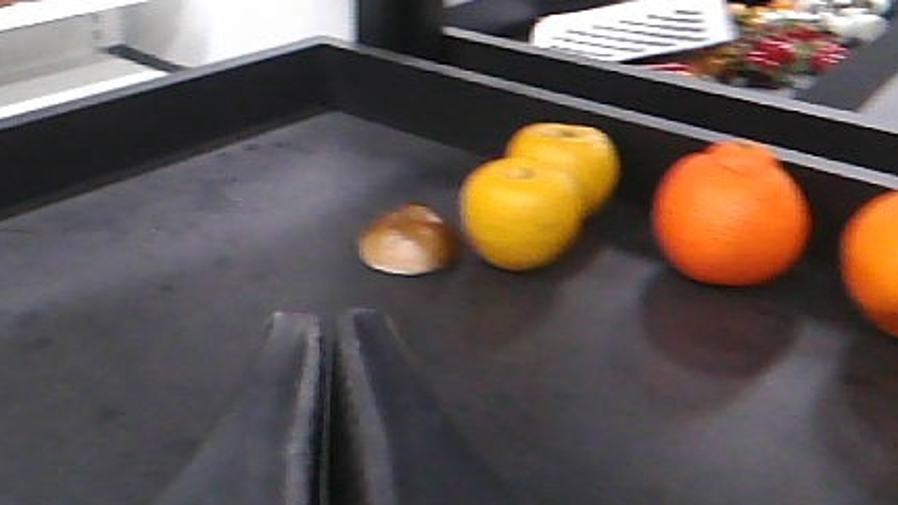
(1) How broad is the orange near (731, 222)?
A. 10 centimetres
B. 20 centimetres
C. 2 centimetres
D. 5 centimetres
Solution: A
